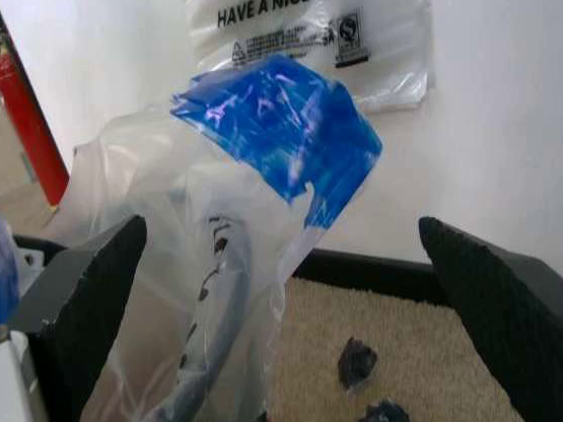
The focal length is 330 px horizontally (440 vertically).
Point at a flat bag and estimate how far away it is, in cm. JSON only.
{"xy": [322, 25], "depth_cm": 38.3}
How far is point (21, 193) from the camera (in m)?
1.474
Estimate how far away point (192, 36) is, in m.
0.486
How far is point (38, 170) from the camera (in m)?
0.981
